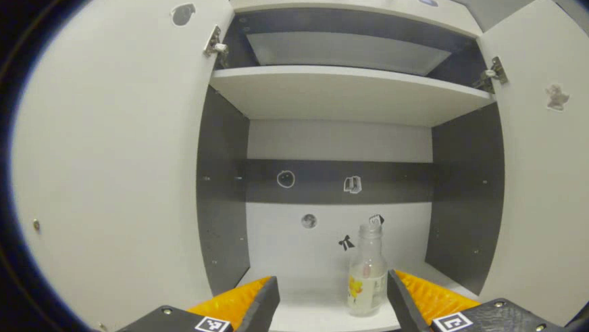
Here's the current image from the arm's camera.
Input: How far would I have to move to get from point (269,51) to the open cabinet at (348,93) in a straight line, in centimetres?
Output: Best guess: 24.6 cm.
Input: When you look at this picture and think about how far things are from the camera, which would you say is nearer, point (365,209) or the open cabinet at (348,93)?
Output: I'd say the open cabinet at (348,93).
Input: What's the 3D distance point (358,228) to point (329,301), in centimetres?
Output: Looks like 22.9 cm.
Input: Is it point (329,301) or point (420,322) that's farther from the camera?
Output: It's point (329,301).
